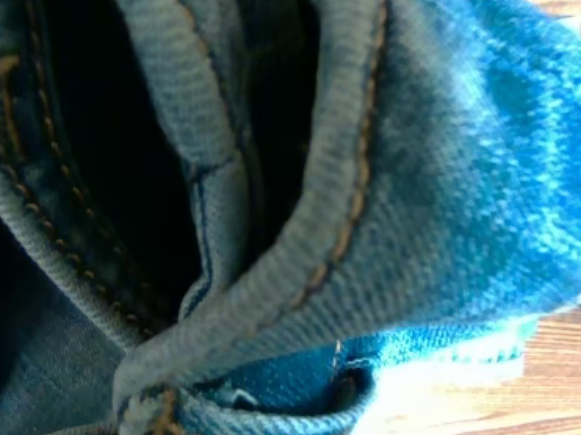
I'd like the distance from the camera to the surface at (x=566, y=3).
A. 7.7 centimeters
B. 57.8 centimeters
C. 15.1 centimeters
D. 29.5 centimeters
D.
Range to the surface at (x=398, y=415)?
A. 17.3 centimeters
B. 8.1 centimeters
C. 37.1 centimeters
C.
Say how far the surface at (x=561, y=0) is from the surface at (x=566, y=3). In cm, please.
0.4 centimeters.
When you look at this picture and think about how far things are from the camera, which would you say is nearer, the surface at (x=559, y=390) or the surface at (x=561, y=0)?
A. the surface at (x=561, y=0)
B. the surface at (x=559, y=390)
A.
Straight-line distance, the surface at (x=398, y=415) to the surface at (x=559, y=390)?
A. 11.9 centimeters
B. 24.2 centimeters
A.
